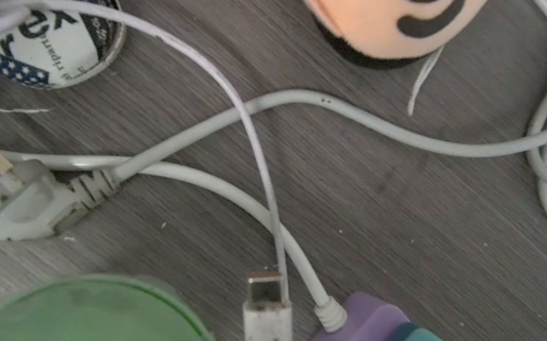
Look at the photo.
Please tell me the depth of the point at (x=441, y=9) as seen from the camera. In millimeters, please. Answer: 151 millimeters
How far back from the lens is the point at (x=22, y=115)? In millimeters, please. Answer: 173 millimeters
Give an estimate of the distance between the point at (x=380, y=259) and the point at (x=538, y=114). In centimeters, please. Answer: 13.9 centimeters
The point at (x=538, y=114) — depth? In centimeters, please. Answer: 23.1 centimeters
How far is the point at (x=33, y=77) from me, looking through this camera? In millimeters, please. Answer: 151 millimeters
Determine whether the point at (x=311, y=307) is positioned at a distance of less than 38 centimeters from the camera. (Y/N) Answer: Y
